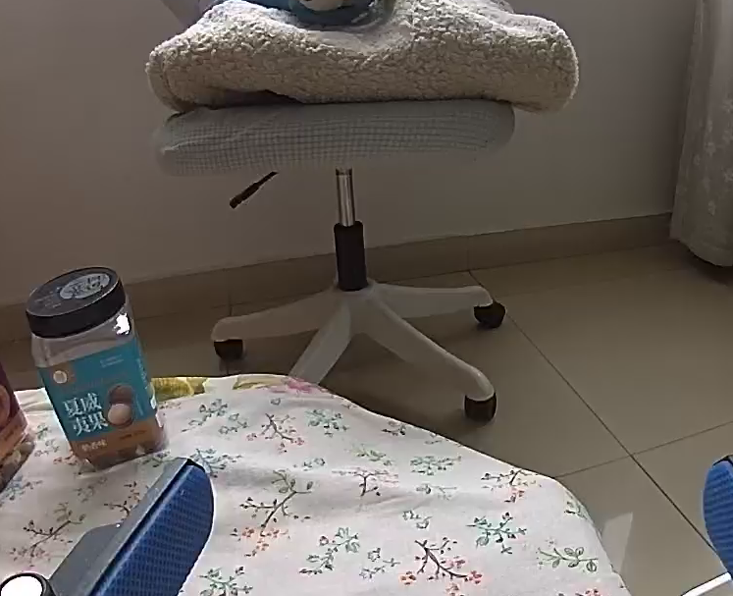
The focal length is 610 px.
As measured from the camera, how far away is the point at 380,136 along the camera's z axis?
2.314 ft

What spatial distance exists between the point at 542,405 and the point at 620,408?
0.134m

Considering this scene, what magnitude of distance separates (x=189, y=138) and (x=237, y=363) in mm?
570

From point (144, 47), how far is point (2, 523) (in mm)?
1045

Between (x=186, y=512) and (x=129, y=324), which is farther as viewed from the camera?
(x=129, y=324)

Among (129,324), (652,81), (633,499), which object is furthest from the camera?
(652,81)

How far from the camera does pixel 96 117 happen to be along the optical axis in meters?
1.207

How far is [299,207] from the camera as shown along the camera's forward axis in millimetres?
1388

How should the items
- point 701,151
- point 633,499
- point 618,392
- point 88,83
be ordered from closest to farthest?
point 633,499 → point 618,392 → point 88,83 → point 701,151

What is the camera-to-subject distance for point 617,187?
1502 mm

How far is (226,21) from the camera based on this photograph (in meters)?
0.711

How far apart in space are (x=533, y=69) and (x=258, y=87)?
13.20 inches

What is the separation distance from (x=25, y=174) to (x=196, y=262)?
473mm

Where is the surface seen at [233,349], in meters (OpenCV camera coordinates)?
(-0.269, 0.101, 1.195)

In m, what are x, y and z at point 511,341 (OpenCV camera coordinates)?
(0.286, 0.086, 1.172)

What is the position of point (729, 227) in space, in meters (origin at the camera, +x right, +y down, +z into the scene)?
(0.867, -0.174, 1.264)

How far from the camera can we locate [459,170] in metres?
1.421

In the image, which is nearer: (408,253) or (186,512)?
(186,512)

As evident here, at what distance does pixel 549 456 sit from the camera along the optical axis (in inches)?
33.62

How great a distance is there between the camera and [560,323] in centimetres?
121.0

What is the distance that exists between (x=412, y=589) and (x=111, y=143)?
3.881 ft

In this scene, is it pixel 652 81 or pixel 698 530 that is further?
pixel 652 81

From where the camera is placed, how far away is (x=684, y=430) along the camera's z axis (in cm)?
86.2
